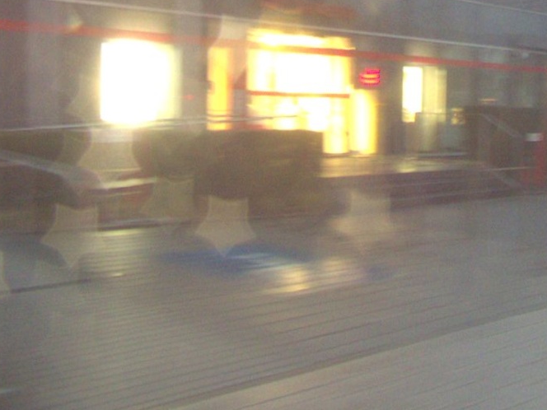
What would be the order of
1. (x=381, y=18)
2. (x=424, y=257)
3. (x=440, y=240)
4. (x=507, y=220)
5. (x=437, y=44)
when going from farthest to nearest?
1. (x=437, y=44)
2. (x=381, y=18)
3. (x=507, y=220)
4. (x=440, y=240)
5. (x=424, y=257)

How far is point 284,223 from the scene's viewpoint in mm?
10404

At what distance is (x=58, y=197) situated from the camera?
30.0 ft

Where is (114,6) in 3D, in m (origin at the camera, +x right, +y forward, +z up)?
(-2.59, 13.05, 3.09)

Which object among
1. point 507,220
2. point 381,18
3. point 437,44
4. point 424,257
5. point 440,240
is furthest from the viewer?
point 437,44

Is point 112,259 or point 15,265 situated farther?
point 112,259

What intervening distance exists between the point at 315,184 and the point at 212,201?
155cm

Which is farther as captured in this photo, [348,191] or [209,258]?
[348,191]

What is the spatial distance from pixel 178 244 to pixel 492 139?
9.81 m

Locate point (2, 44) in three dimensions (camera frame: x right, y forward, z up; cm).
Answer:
(-392, 1156, 222)

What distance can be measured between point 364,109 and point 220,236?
30.7ft

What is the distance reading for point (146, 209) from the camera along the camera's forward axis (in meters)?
10.3

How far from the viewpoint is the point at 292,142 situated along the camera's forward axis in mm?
11541

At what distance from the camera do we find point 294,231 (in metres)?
9.68

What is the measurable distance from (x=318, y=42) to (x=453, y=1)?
3280 mm

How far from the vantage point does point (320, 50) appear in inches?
631

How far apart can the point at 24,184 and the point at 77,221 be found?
2.58 feet

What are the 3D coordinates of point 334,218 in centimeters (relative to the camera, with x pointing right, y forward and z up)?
(80, 1103, -17)

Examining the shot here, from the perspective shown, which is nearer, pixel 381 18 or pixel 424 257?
pixel 424 257

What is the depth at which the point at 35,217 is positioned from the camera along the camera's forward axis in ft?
29.2

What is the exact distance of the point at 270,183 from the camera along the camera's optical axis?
11.3 m

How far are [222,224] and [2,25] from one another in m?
4.58

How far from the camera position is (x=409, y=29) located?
17693mm
